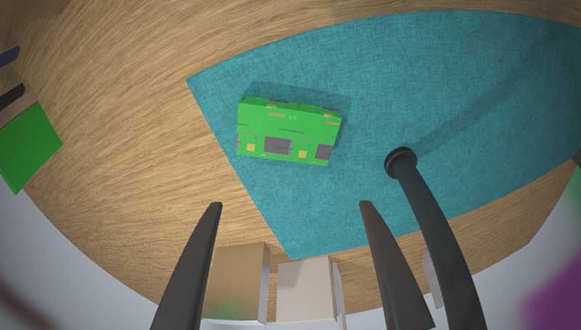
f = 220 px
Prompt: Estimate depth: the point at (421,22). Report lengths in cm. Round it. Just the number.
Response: 32

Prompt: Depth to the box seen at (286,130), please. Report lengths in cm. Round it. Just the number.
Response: 43

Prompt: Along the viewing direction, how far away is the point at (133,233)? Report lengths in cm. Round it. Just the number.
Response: 194

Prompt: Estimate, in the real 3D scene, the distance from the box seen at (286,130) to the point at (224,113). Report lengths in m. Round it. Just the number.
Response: 0.14

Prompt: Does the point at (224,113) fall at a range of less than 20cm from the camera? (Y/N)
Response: N

